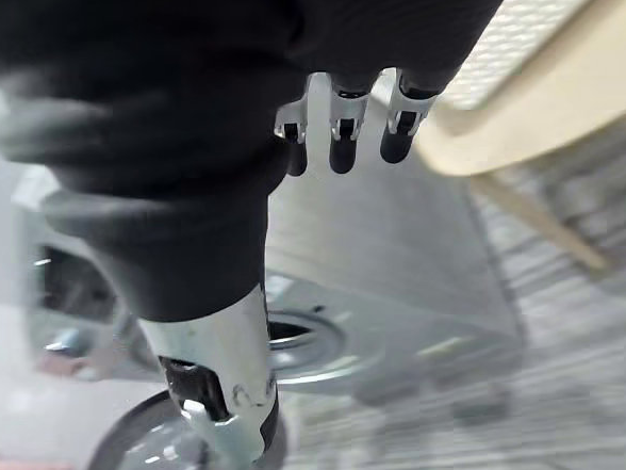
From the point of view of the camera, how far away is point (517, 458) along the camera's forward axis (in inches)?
21.81

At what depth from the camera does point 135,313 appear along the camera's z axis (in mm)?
62

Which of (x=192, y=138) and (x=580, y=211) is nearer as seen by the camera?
(x=192, y=138)

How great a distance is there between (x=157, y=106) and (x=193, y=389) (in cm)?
5.8

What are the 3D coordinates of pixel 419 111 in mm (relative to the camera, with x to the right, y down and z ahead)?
(45, -52, 137)

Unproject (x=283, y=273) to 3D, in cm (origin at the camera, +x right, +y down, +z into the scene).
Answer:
(-4.0, 5.2, 43.6)

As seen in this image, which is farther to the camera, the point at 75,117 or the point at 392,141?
the point at 392,141

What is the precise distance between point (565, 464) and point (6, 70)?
0.745 meters

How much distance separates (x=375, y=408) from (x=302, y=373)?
29.0 cm

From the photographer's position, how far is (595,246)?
0.549 m

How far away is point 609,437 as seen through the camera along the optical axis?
467 millimetres

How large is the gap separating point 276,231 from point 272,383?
39.7 centimetres

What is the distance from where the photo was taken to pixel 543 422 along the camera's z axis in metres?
0.541

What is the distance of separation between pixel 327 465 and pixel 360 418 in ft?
0.632

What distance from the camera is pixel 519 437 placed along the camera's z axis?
563 millimetres

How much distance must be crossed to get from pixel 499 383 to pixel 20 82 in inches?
29.77

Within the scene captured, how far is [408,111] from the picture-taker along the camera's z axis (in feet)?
0.446

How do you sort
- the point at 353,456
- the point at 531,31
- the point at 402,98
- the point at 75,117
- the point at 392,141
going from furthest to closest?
the point at 353,456
the point at 531,31
the point at 392,141
the point at 402,98
the point at 75,117

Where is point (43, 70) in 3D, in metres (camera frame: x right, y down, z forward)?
(-0.033, -0.020, 0.039)

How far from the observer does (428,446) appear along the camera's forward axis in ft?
2.268

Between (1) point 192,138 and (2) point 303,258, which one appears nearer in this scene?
(1) point 192,138

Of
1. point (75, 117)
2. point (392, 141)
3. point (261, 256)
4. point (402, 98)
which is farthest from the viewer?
point (392, 141)

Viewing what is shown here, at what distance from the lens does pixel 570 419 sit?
0.513m
